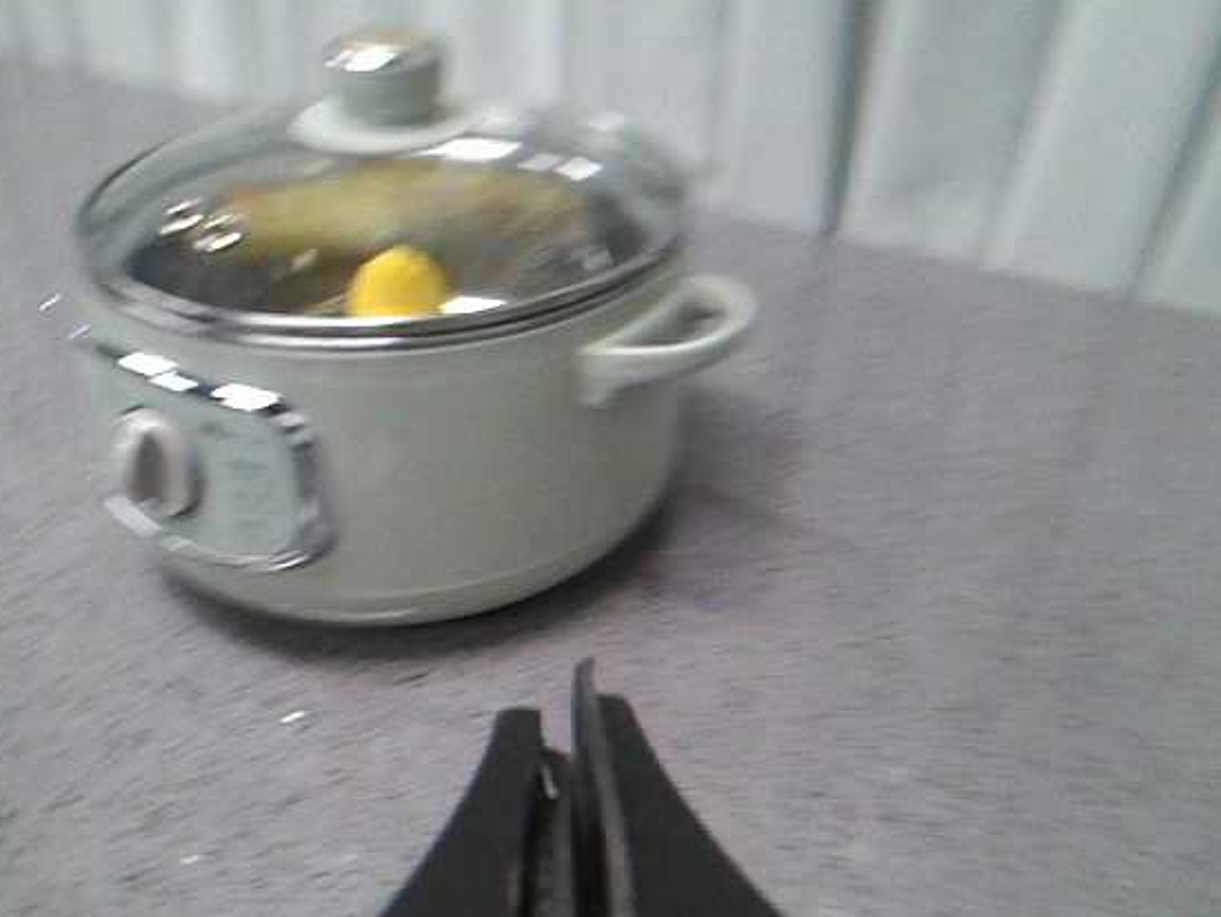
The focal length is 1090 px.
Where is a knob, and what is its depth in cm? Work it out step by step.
Pixel: (156, 460)
Edge pixels: (141, 407), (168, 517)
Apparent size = sqrt((168 - 141)^2 + (517 - 407)^2) = 113 px
True size ≈ 3.9 cm
Distance = focal length * true size / apparent size = 1090 * 3.9 / 113 = 37.6 cm
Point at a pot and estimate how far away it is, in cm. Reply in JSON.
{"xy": [391, 336], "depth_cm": 34.6}
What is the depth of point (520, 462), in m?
0.39
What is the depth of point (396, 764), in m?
0.38
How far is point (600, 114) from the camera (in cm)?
80.1
